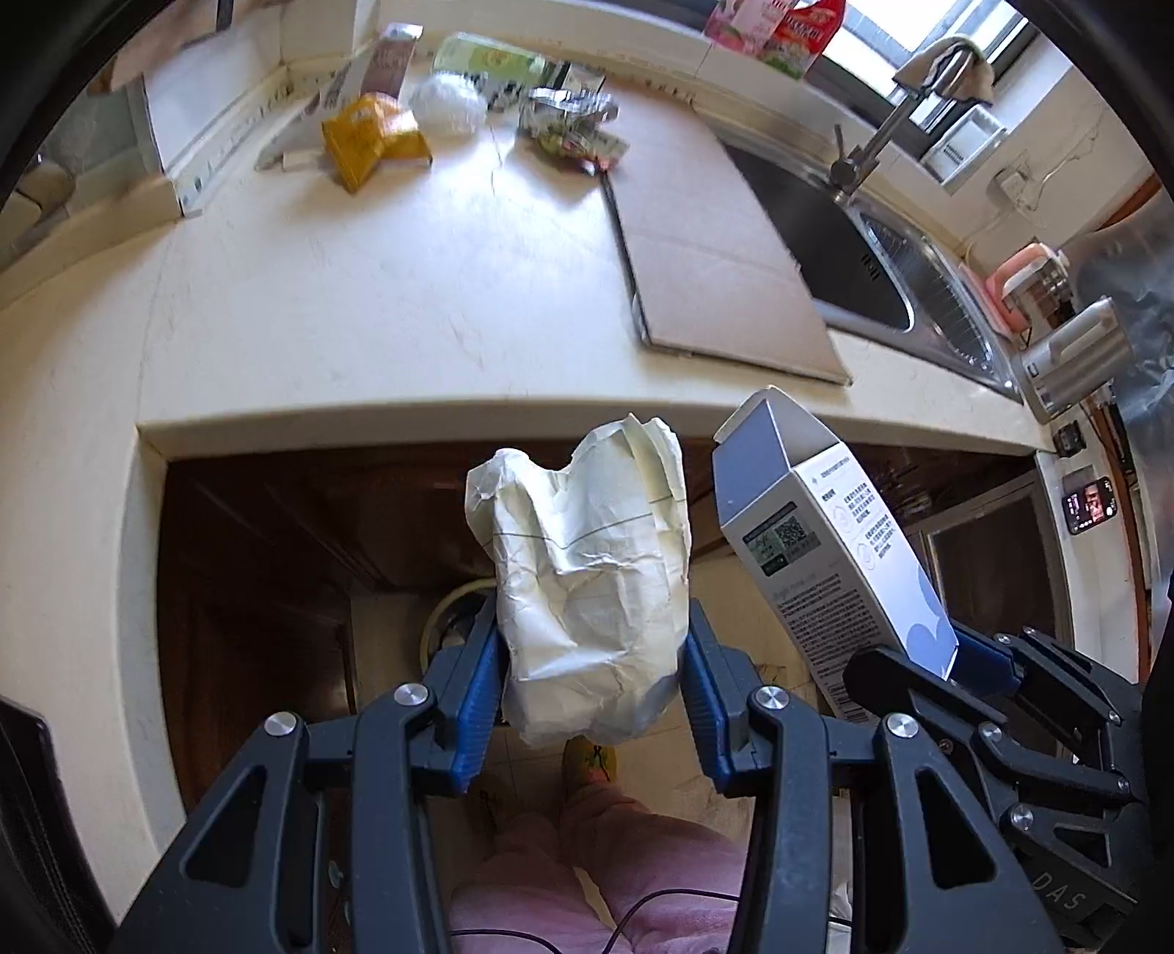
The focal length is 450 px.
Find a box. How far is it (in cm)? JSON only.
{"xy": [805, 518], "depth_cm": 11.7}
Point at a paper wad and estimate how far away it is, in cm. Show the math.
Position in the image: (588, 541)
Opposite edges: (497, 603), (687, 567)
Span in pixels = √((687 - 497)² + (603 - 567)²) = 193 px
Physical span ≈ 4.6 cm
Depth = focal length · physical span / span in pixels = 450 · 4.6 / 193 = 10.7 cm
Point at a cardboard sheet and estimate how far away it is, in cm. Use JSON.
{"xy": [715, 276], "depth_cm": 27.5}
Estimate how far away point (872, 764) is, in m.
0.060
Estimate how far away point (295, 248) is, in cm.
20.0
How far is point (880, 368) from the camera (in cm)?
32.3
